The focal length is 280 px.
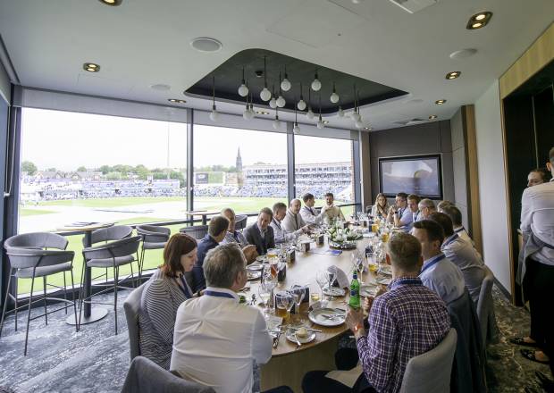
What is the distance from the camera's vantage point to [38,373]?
2490 mm

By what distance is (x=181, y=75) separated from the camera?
3.60 m

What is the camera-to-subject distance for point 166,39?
2709 millimetres

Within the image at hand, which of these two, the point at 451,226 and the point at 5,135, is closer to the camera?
the point at 451,226

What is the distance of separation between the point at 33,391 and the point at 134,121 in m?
3.90

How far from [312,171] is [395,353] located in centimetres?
627

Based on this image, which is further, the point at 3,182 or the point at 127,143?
the point at 127,143

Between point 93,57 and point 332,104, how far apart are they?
4.37 metres

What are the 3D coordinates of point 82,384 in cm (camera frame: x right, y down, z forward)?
(-159, 154, 234)

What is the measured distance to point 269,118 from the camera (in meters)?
6.15

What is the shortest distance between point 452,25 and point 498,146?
241cm

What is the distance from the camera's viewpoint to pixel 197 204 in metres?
5.41

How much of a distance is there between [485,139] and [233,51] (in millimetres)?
4261

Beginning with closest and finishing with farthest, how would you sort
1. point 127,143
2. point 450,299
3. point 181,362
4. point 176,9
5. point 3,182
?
point 181,362, point 450,299, point 176,9, point 3,182, point 127,143

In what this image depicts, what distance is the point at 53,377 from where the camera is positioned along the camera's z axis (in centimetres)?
243

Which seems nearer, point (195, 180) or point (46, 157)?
point (46, 157)

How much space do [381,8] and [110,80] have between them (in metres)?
3.34

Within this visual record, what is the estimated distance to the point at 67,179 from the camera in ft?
14.8

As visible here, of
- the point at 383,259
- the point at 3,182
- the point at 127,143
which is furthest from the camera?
the point at 127,143

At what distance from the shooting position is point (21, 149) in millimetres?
3906

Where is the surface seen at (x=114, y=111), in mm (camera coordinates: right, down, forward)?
(-2555, -1344, 4488)

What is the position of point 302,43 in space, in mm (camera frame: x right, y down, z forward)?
(251, -1511, 2809)

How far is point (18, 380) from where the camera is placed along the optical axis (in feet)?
7.88
